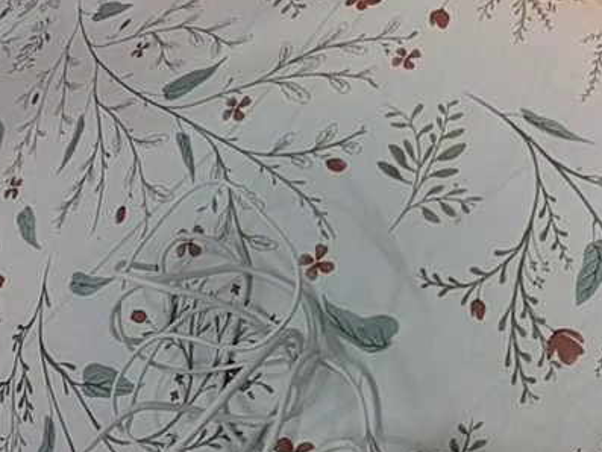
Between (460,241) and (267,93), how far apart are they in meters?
0.107

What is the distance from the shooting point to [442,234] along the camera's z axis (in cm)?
16.9

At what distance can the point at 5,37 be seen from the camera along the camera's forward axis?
0.342 m

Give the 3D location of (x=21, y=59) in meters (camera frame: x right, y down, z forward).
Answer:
(-0.195, -0.116, 0.314)

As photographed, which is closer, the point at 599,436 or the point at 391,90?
the point at 599,436

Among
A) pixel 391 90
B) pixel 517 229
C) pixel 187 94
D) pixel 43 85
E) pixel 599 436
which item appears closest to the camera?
pixel 599 436

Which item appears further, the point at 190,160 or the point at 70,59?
the point at 70,59

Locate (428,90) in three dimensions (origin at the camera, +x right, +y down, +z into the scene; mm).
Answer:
(49, -53, 193)

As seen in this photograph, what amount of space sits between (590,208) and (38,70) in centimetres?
31.9

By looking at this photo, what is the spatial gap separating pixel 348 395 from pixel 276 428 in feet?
0.087

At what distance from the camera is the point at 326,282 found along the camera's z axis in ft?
0.577

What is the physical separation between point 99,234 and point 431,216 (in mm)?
144

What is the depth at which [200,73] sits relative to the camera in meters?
0.239

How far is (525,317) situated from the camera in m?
0.149

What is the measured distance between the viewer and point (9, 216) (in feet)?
0.823

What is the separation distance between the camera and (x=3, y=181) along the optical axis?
265 mm

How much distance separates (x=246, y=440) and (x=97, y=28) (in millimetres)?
258

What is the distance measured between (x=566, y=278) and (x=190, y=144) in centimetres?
16.1

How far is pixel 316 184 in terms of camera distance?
0.633ft

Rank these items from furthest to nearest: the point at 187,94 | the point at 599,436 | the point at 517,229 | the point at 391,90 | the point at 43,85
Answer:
the point at 43,85 → the point at 187,94 → the point at 391,90 → the point at 517,229 → the point at 599,436

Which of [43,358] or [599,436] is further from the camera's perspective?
[43,358]

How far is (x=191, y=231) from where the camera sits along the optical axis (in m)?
0.204

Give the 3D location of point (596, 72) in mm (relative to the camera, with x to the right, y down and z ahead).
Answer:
(114, -62, 172)
